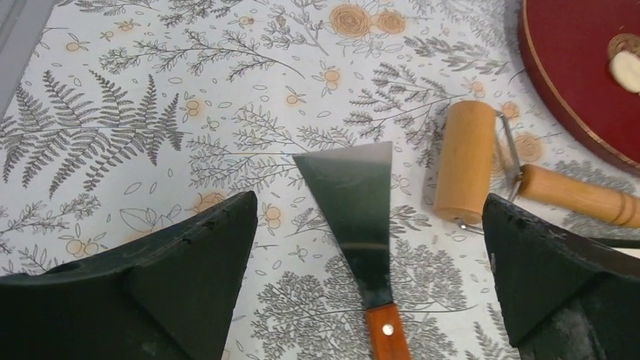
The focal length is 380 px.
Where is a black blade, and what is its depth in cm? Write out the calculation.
Pixel: (345, 173)
Opposite edges: (342, 149), (366, 307)
Size in pixels = √((366 - 342)² + (307 - 149)²) = 160 px
Actual size ≈ 12.2 cm
Distance = focal length × actual size / size in pixels = 380 × 12.2 / 160 = 29.0 cm
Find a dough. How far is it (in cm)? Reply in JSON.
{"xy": [632, 74], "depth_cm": 39.4}
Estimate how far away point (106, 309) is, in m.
0.07
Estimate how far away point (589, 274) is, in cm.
7.5
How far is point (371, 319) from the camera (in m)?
0.25
